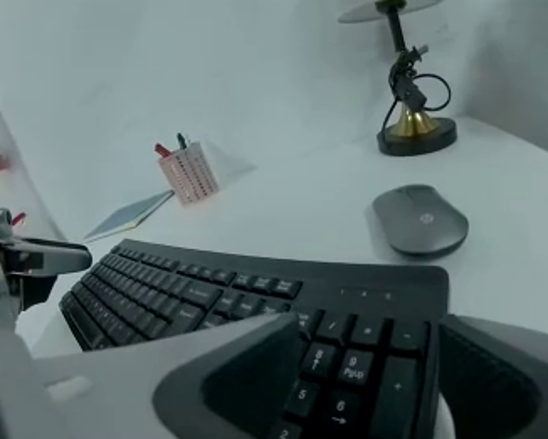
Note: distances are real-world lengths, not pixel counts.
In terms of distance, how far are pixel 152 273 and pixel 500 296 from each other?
299 mm

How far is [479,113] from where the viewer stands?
14.26 inches

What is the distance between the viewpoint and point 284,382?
10.6 centimetres

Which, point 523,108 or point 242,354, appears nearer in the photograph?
point 242,354

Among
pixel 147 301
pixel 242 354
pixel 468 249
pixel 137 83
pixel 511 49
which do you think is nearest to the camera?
pixel 242 354

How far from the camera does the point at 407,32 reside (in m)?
0.34

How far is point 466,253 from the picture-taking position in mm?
145

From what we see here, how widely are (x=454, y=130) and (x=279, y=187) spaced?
28.7 cm

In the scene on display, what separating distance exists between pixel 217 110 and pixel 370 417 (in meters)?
0.54

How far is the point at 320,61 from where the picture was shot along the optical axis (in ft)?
1.34

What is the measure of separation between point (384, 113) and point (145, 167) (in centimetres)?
56.9

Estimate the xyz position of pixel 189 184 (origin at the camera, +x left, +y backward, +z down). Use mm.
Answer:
(155, -478, -61)

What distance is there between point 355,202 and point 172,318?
203mm

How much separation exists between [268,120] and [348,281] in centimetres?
42.1

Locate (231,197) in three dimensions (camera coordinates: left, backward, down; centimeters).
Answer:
(7.4, -45.2, -3.6)

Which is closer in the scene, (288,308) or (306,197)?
(288,308)

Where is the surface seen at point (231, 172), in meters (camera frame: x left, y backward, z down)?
(0.097, -0.579, -0.102)

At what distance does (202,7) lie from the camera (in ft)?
1.35

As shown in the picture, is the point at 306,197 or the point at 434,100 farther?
the point at 434,100

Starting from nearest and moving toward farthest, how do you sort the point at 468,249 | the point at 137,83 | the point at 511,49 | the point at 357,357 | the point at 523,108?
the point at 357,357 < the point at 468,249 < the point at 511,49 < the point at 523,108 < the point at 137,83

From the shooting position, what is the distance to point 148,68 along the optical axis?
50.4 cm

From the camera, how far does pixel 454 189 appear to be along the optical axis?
0.21 metres

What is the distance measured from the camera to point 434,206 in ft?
0.56
